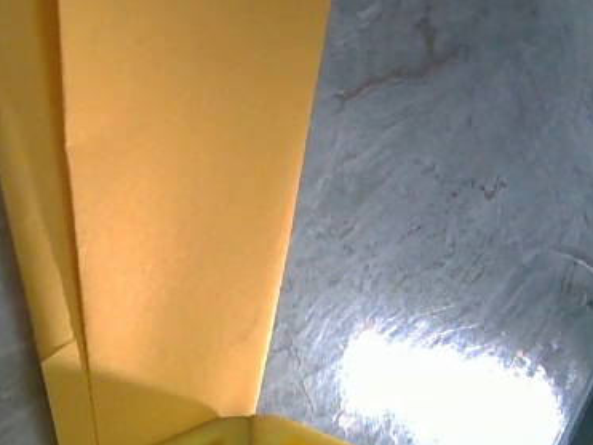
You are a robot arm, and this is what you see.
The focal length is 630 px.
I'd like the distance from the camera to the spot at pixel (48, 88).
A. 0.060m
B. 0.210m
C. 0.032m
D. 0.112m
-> A. 0.060m
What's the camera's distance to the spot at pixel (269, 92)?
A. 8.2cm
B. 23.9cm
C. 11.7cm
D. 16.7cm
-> A. 8.2cm
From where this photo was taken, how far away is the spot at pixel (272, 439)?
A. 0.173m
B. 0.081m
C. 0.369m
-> B. 0.081m
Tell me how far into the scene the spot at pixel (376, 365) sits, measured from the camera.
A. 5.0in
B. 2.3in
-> A. 5.0in
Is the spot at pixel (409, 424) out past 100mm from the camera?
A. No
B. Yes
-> B. Yes
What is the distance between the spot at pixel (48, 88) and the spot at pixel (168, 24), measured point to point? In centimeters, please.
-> 1.6cm
